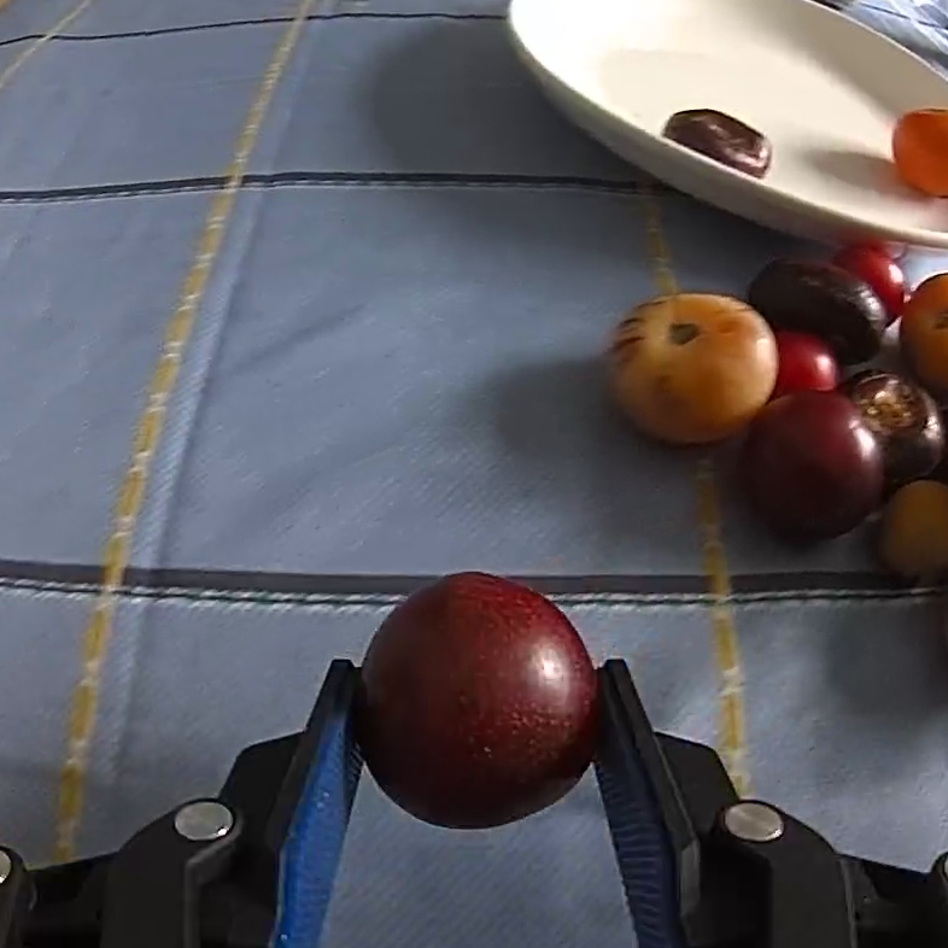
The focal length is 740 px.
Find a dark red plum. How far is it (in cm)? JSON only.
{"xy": [481, 701], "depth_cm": 10.2}
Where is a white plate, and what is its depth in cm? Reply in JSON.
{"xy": [729, 31], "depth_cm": 34.0}
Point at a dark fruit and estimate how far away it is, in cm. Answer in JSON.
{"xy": [719, 140], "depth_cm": 23.8}
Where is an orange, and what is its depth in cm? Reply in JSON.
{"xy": [940, 152], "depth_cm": 24.8}
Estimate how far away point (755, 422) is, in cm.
18.3
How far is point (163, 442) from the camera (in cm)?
19.7
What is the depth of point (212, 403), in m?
0.205
